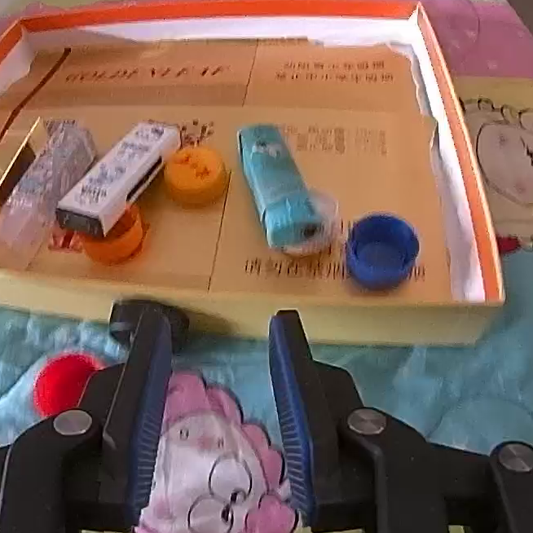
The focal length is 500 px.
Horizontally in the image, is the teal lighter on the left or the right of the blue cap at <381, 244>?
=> left
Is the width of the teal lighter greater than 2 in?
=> Nope.
